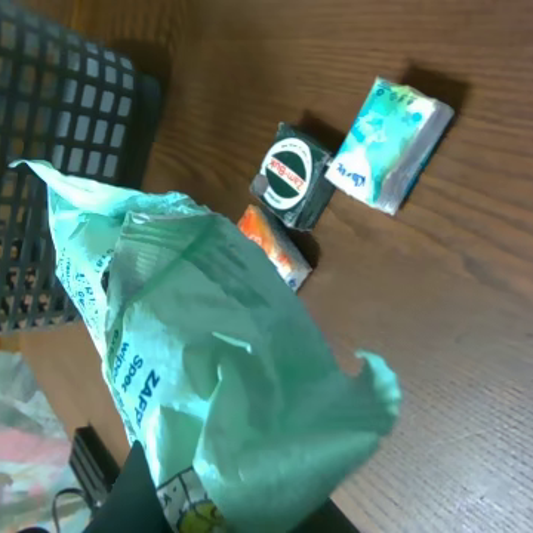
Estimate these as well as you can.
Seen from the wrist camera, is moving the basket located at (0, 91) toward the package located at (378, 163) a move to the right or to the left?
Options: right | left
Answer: right
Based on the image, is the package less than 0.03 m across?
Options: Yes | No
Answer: No
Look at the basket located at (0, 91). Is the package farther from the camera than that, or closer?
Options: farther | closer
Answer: closer
